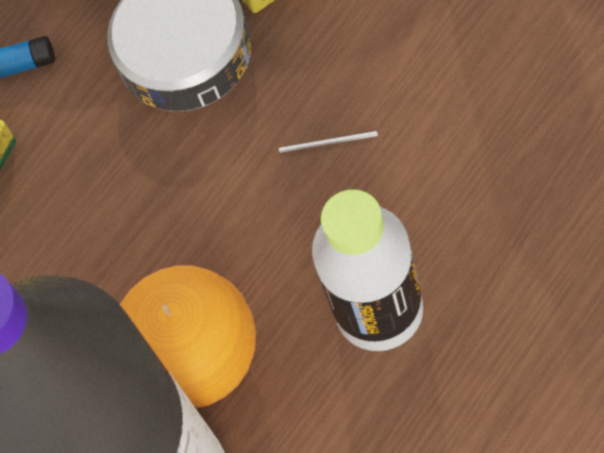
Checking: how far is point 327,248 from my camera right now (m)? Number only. 0.790
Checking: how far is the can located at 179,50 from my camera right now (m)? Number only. 0.937
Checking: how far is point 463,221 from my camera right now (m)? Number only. 0.901
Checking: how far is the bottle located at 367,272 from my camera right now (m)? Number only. 0.788
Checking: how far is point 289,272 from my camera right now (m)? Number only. 0.905
